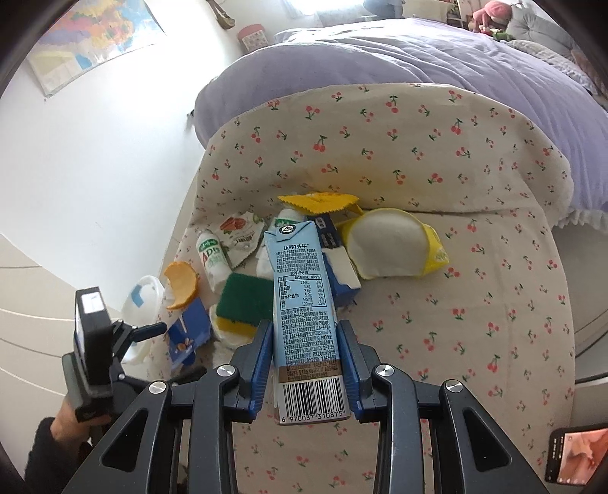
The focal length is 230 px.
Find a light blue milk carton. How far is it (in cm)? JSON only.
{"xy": [309, 383], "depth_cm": 9.1}
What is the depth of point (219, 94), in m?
0.235
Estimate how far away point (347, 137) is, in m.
0.210
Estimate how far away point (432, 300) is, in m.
0.216
